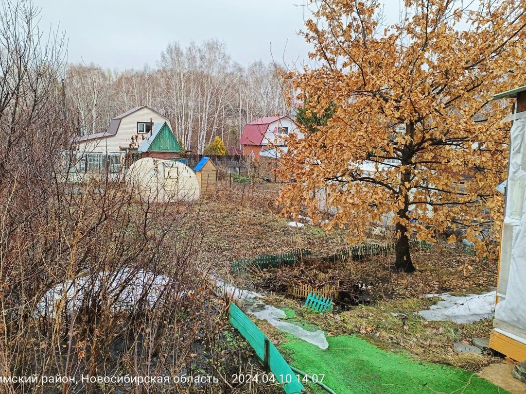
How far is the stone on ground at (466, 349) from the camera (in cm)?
406.2
